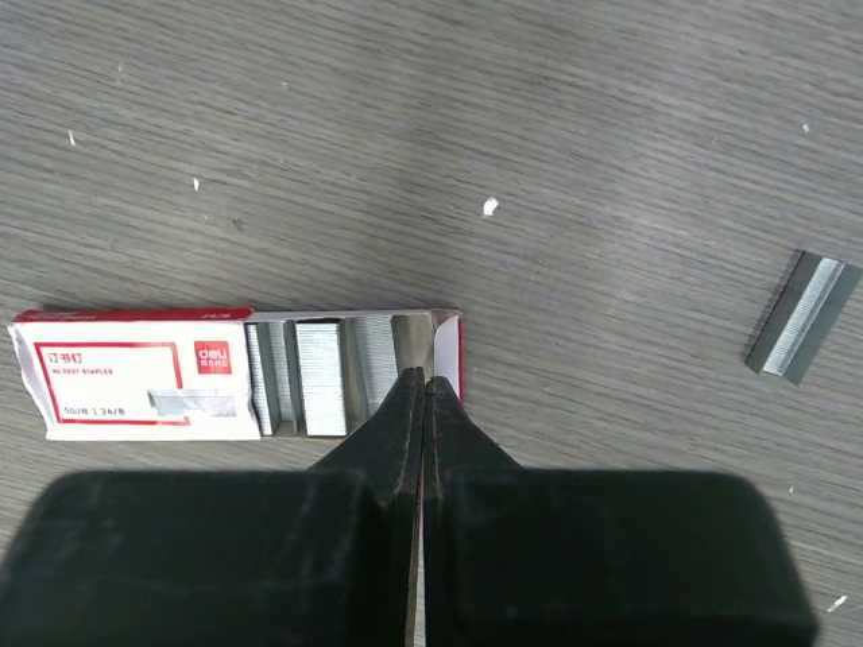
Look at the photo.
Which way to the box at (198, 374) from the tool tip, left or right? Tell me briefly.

Left, as far as I can tell.

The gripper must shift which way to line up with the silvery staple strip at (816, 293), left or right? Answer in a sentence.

That's right.

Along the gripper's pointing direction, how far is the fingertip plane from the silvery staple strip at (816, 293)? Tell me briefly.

Approximately 0.7 inches.

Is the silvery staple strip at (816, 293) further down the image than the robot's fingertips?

No.

